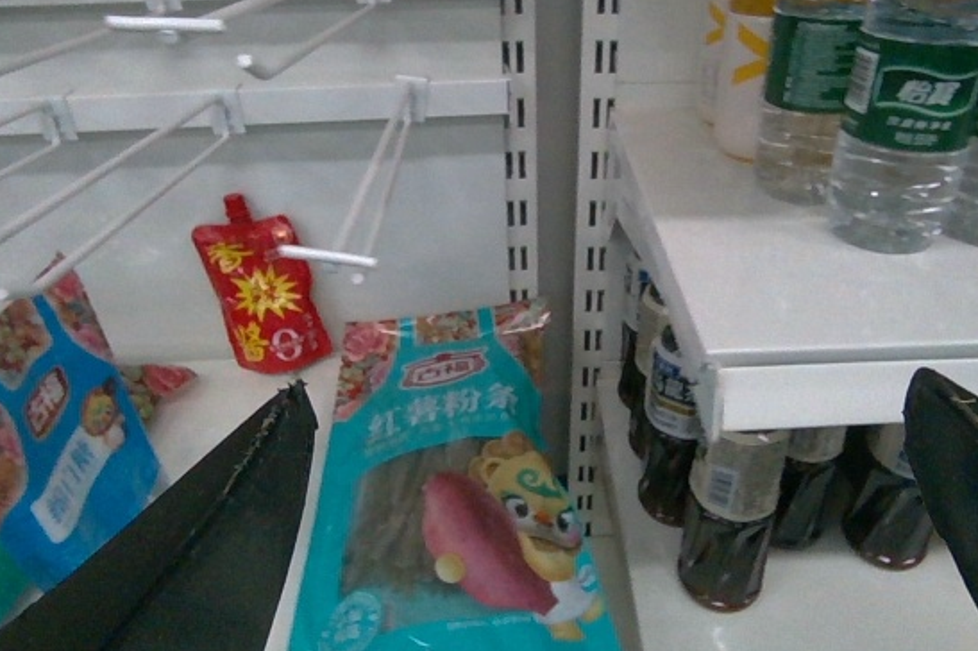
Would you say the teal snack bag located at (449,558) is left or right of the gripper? Left.
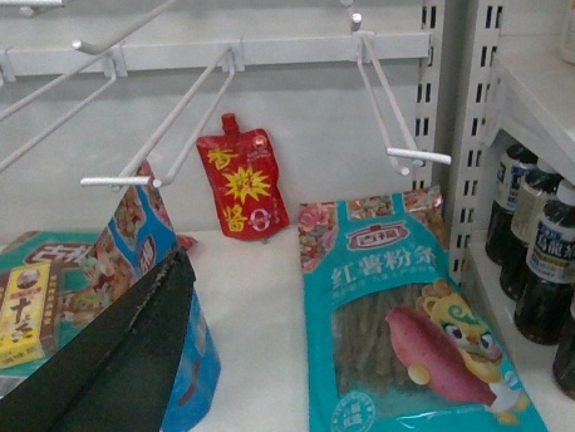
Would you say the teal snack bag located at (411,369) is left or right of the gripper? Right.
